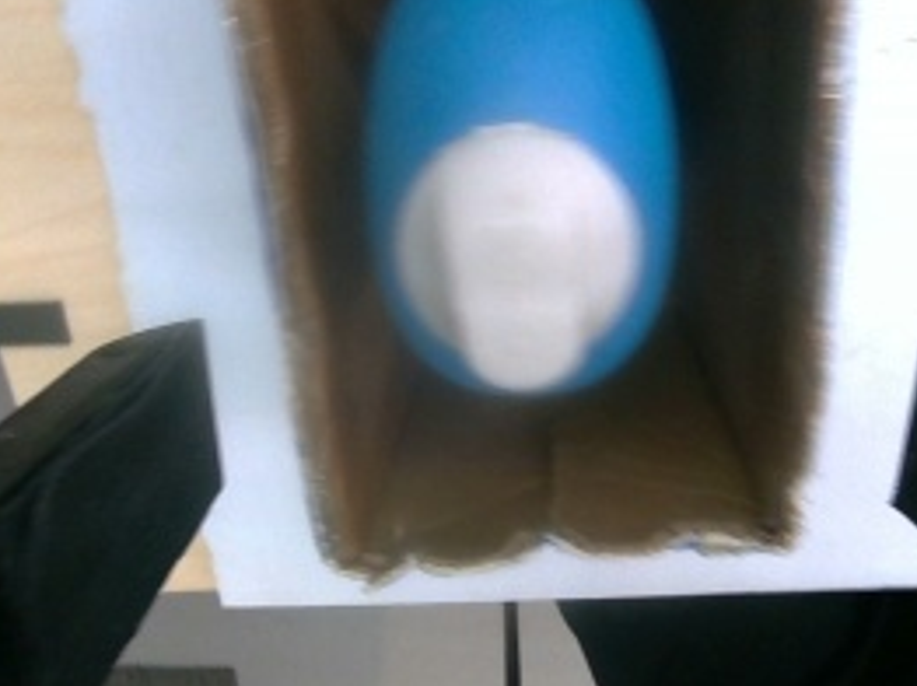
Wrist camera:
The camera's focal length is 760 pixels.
If the image centre were the origin and the x-axis pointed left, would the box at column 642, row 467's x value be negative or positive? negative
Which side should I shove the box at column 642, row 467 from, left or right, so it slides out of the frame across the closer side edge? left
